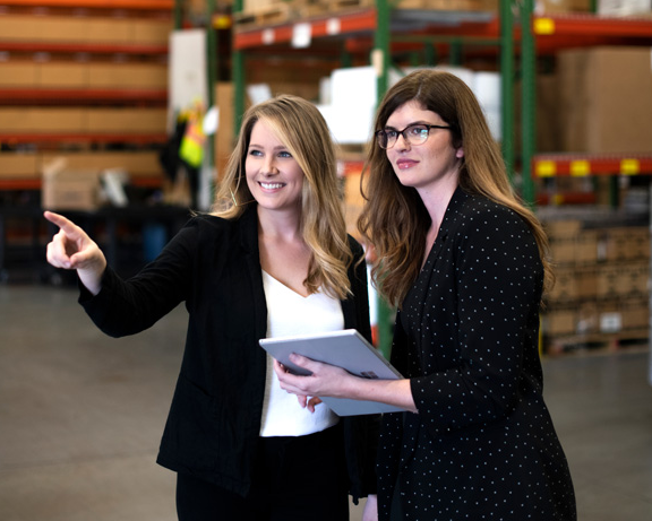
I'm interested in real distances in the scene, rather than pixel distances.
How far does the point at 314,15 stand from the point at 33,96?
6502 millimetres

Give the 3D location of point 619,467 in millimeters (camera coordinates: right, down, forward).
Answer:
(1370, 966, 4453)

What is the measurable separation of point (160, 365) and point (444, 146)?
16.1 feet

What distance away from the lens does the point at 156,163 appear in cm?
1221

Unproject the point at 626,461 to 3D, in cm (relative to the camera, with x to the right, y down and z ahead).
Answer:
(143, 96, 454)

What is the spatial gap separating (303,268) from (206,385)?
0.37 m

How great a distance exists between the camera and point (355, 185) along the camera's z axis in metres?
6.12

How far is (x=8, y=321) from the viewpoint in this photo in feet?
26.5

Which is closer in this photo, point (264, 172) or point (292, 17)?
point (264, 172)

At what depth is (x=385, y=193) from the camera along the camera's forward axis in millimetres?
2156

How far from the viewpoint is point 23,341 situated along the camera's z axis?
7.28 m

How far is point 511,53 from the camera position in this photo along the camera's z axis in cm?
648

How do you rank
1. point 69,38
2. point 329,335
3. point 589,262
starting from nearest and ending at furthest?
point 329,335 → point 589,262 → point 69,38

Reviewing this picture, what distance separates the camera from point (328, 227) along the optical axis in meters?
2.31

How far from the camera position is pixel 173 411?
2179 mm

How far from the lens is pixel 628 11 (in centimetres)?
701

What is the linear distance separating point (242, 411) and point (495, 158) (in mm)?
781

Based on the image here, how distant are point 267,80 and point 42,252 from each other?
3508 mm

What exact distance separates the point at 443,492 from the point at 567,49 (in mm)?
6813

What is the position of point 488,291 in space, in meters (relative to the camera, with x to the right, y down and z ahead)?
(0.30, 0.06, 1.77)

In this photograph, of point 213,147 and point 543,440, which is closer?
point 543,440

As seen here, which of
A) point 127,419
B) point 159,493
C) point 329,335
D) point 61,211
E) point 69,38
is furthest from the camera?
point 69,38
